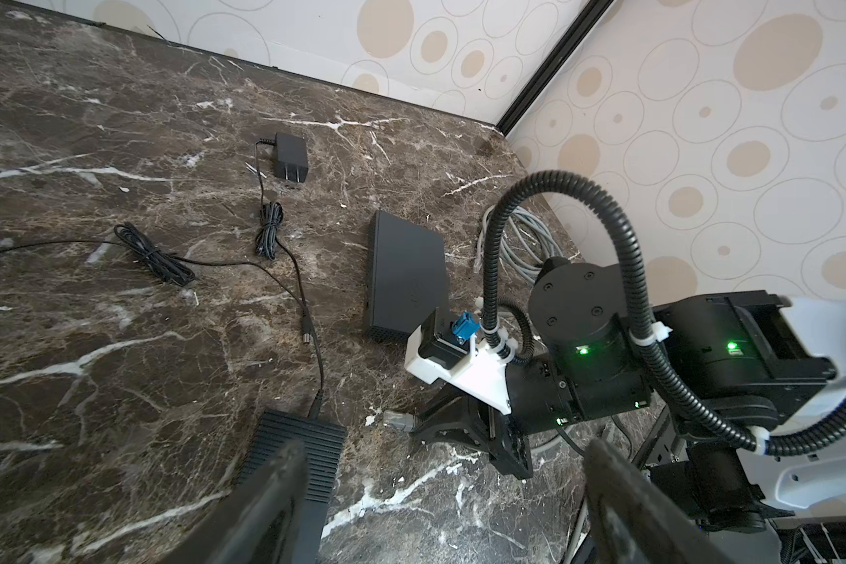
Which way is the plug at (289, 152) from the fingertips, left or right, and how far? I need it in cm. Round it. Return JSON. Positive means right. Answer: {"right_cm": -18}
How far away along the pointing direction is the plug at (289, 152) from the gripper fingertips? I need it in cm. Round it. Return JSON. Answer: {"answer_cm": 35}
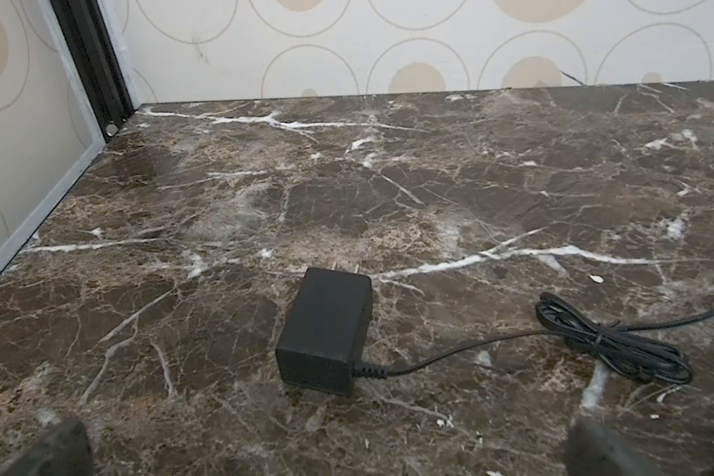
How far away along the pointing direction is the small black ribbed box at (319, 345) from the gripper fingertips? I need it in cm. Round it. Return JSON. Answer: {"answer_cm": 10}
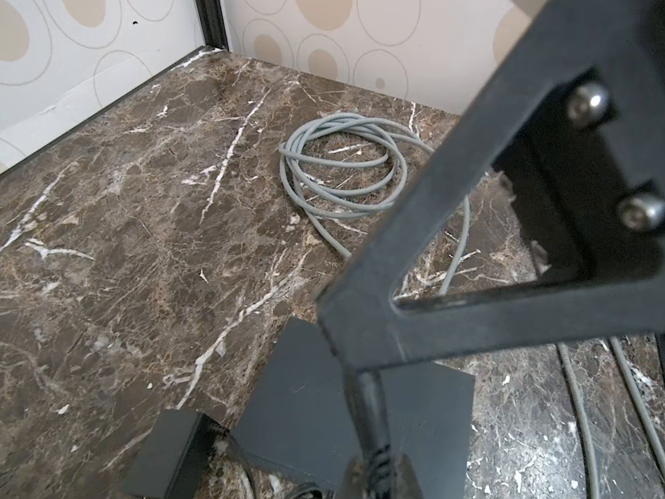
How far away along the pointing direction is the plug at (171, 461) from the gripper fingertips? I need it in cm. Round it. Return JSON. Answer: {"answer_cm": 9}
